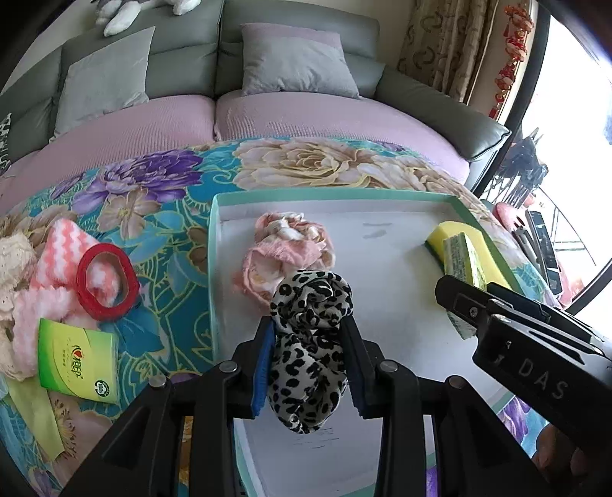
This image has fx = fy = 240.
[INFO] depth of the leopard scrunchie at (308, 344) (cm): 10.5
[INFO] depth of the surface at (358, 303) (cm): 17.4
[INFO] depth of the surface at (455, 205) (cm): 25.8
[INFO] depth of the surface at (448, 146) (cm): 59.6
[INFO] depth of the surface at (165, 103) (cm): 48.0
